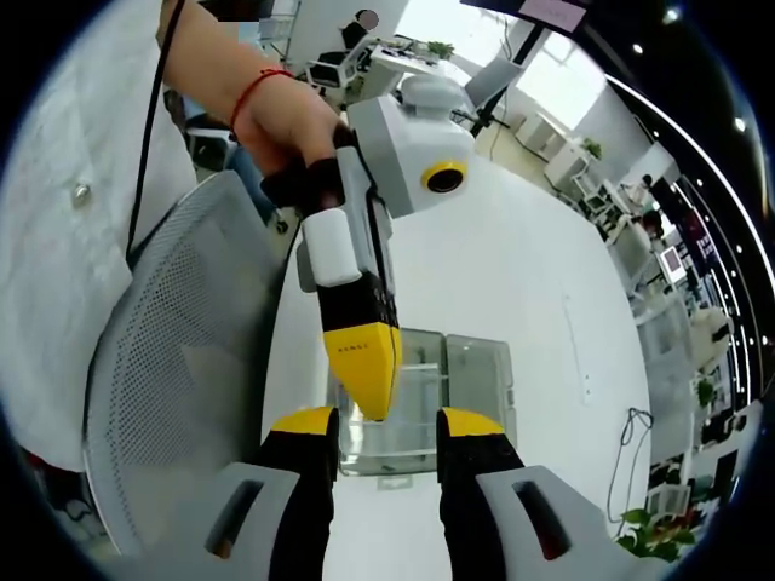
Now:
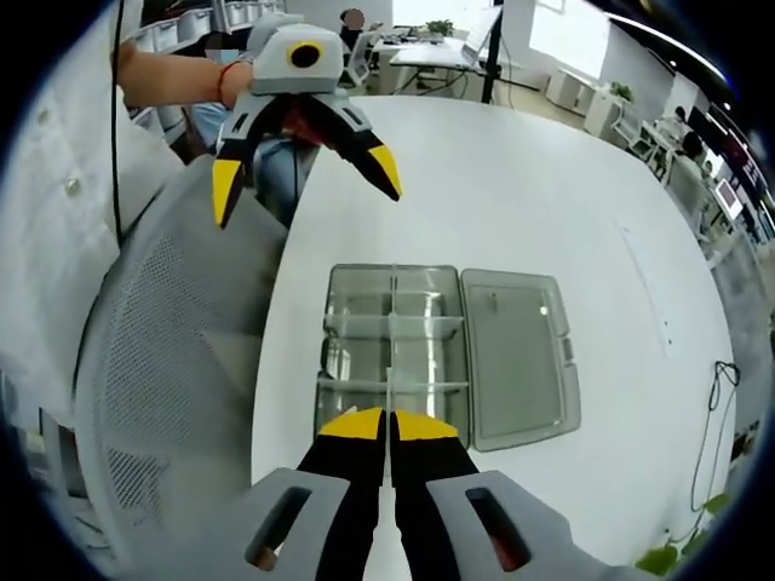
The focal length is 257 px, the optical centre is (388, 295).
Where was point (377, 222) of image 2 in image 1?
hidden
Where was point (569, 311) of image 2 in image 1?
[512, 366]
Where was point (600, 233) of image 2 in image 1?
[545, 299]
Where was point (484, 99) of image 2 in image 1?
hidden
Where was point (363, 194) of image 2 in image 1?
hidden
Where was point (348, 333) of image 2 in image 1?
hidden
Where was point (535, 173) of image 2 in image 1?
[503, 238]
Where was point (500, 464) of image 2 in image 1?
hidden
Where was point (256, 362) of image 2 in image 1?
[251, 390]
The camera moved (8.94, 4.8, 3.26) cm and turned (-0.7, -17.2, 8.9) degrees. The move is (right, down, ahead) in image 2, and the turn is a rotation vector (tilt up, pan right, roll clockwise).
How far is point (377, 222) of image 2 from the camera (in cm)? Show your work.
Same point in image 1: hidden, so can't triangulate
Depth ≈ 31.3 cm
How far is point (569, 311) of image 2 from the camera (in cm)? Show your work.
Same point in image 1: (512, 366)
Lens distortion: too large to triangulate
Depth ≈ 25.1 cm
